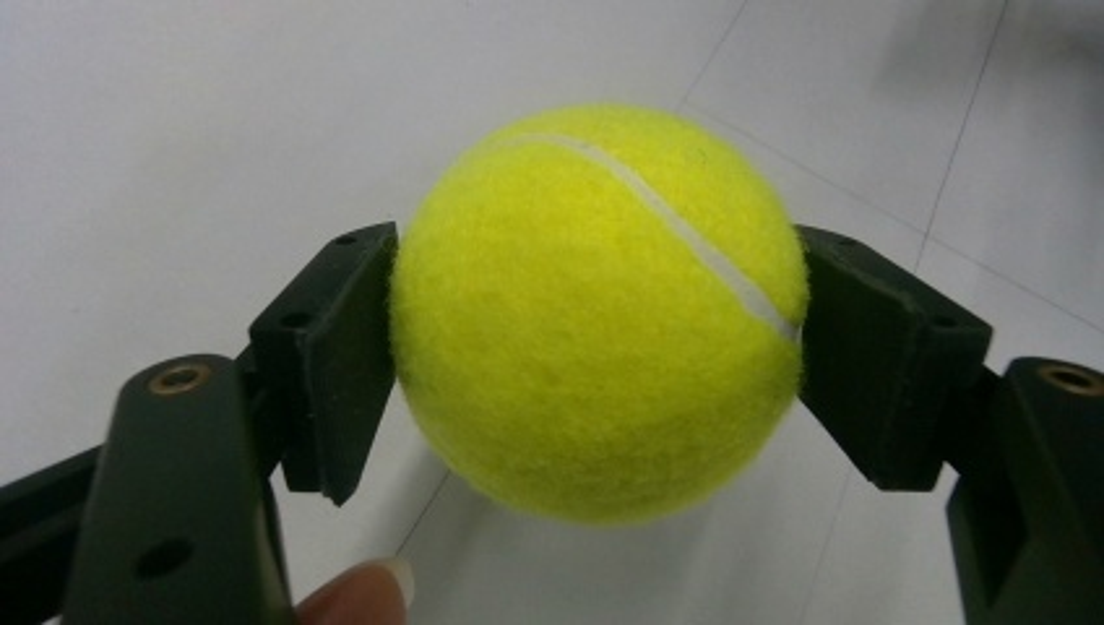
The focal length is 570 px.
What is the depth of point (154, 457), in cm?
6.0
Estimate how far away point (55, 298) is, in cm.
13.8
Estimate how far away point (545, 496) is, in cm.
8.9
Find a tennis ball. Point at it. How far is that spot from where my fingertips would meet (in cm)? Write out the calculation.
Where the fingertips would meet: at (577, 288), depth ≈ 10.8 cm
Tennis ball: at (600, 290), depth ≈ 7.8 cm
Forward = object depth - fingertip depth = 7.8 - 10.8 = -3.0 cm
Right of the fingertips ≈ 0.2 cm
Down from the fingertips ≈ 0.2 cm
Straight-line distance = √(forward² + right² + down²) = √((-3.0)² + 0.2² + 0.2²) = 3.0 cm
